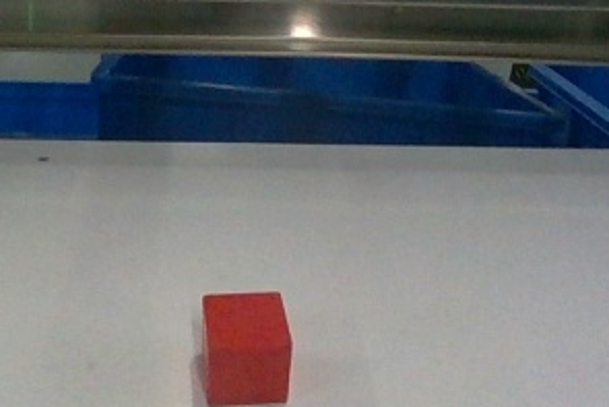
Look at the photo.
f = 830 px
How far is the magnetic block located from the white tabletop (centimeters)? approx. 17.6 cm
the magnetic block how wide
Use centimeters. approx. 3.7 cm
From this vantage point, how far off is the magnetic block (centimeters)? approx. 34.8 cm
